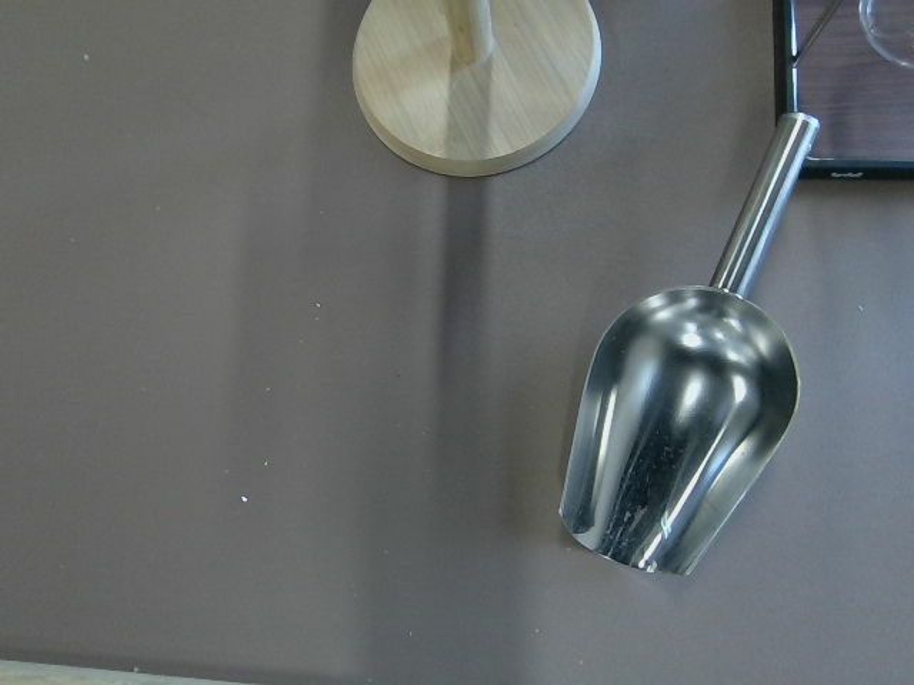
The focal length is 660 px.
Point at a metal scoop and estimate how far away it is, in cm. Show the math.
Location: (693, 384)
Endpoints: (639, 302), (799, 382)
Apparent span = sqrt((799 - 639)**2 + (382 - 302)**2) = 179 px
True span ~ 8.3 cm
Distance from the camera = focal length * true span / apparent span = 660 * 8.3 / 179 = 30.6 cm
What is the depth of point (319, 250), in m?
0.399
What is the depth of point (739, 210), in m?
0.374
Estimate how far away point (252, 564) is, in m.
0.371
